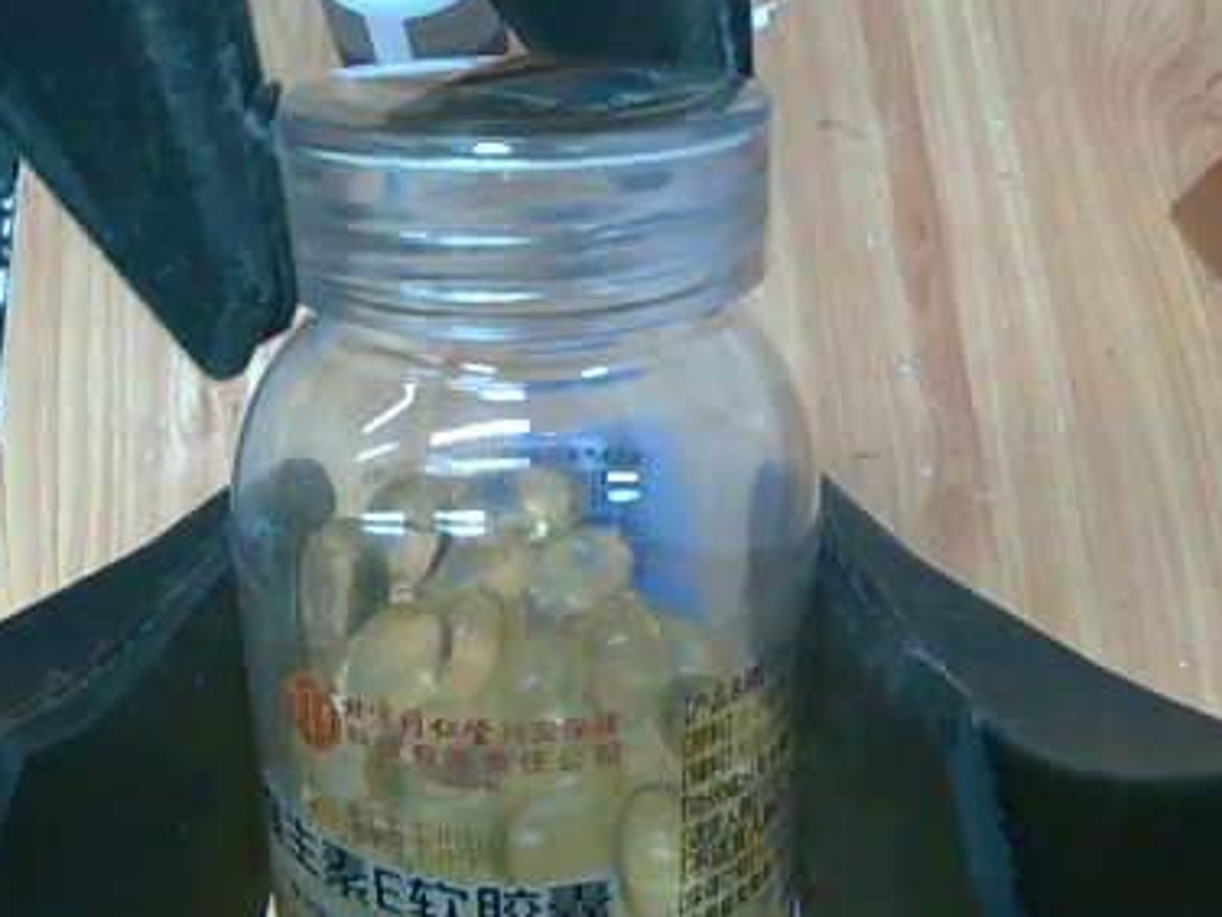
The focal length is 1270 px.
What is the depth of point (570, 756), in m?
0.09
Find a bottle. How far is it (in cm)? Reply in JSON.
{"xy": [524, 489], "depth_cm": 9.2}
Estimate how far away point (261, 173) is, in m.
0.09
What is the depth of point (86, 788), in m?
0.08
